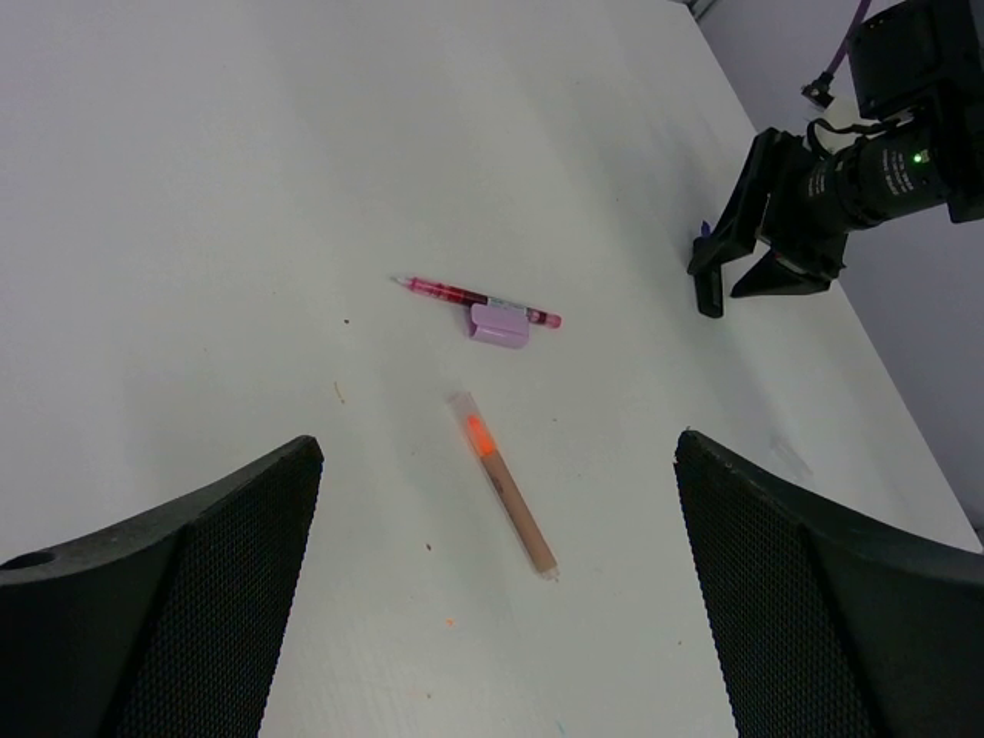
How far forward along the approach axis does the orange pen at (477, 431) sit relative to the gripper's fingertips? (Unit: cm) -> approx. 12 cm
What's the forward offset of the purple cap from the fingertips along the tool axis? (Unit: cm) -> approx. 19 cm
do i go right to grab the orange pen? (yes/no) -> no
